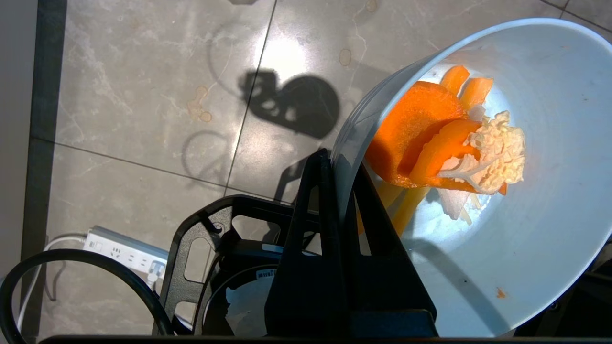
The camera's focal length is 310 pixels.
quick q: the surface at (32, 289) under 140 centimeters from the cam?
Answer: yes
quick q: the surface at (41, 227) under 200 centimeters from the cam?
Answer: yes
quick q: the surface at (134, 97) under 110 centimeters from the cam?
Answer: yes
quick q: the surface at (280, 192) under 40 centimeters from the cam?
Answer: no
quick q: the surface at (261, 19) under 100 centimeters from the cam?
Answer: yes
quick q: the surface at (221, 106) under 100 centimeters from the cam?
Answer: yes
